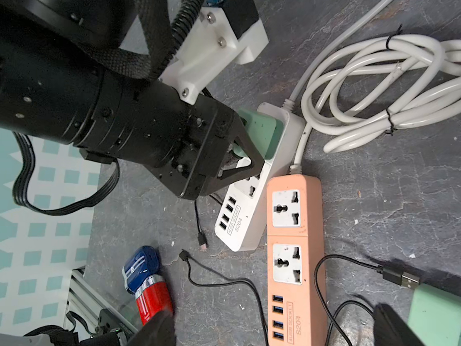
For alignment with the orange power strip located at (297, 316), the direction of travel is right.
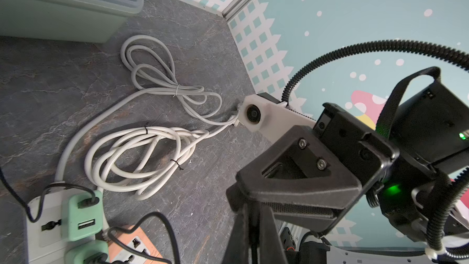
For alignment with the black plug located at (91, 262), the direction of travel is left.
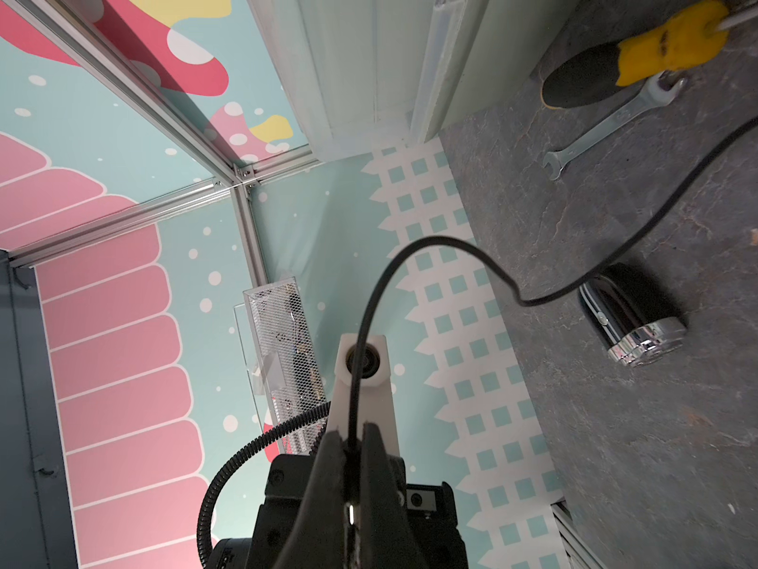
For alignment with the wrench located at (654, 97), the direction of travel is right.
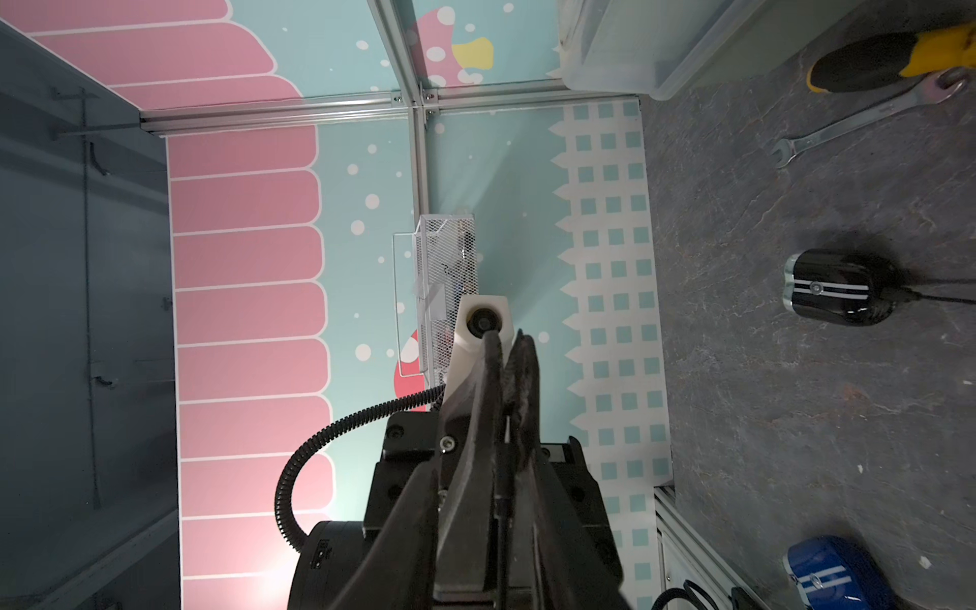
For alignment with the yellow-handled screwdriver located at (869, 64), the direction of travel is right.
